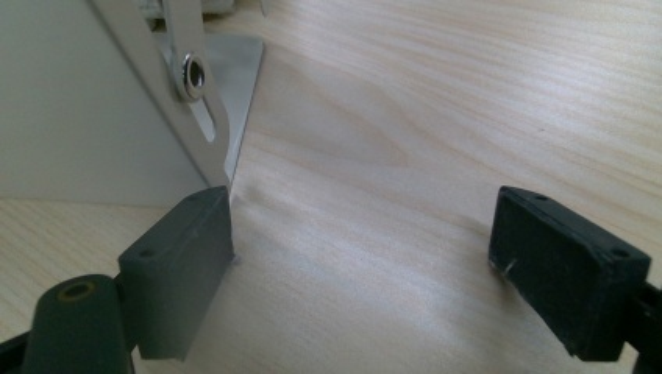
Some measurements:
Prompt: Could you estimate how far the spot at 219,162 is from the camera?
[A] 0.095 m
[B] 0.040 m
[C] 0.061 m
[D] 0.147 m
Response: A

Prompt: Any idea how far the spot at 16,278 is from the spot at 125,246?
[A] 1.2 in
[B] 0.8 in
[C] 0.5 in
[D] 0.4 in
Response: A

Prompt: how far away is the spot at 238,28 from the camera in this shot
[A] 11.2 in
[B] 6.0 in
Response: B

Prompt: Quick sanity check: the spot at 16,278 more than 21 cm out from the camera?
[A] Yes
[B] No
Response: B

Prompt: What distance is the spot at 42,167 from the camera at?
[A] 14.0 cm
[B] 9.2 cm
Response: B

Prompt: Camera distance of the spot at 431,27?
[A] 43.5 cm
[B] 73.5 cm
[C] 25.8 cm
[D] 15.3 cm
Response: D

